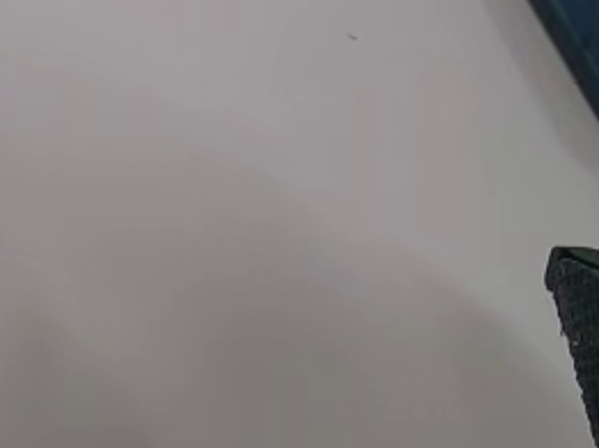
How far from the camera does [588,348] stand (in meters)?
0.101

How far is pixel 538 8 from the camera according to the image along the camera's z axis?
181mm

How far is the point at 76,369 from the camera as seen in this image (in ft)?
0.410

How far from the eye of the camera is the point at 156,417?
0.122 metres

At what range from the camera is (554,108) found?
17.0cm
